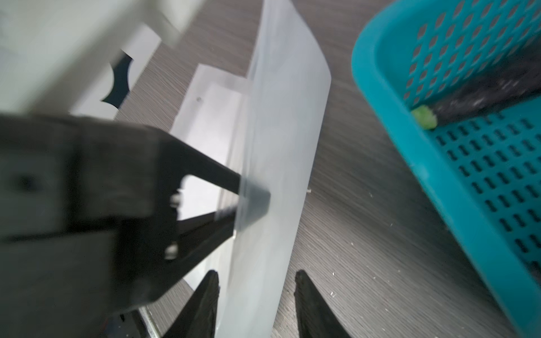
- Sweeping sideways from the photo's centre, which direction gets you to the edge without ever passing the smeared eggplant located at x=483, y=101, right or left?
= left
- Suppose the image were accidentally flipped top-to-bottom. On which side of centre would the smeared eggplant located at x=483, y=101 then be, left or right?
= right
